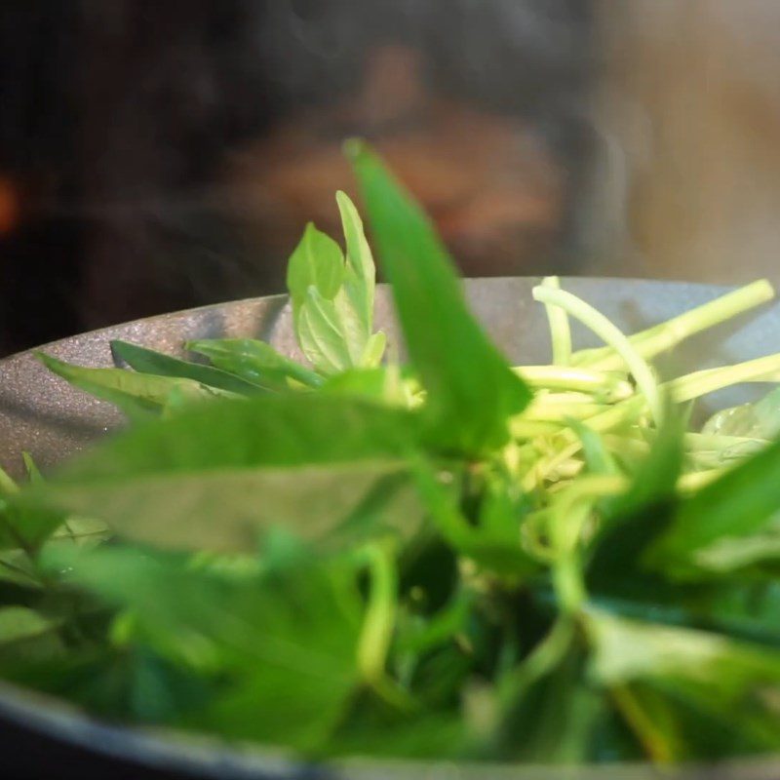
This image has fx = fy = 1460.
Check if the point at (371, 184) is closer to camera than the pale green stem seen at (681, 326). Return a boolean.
true

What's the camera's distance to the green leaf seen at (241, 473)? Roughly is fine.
~290 millimetres

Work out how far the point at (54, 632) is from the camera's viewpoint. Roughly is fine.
~338 millimetres

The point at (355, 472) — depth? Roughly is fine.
~298 millimetres

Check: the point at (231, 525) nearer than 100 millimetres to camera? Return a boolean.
false

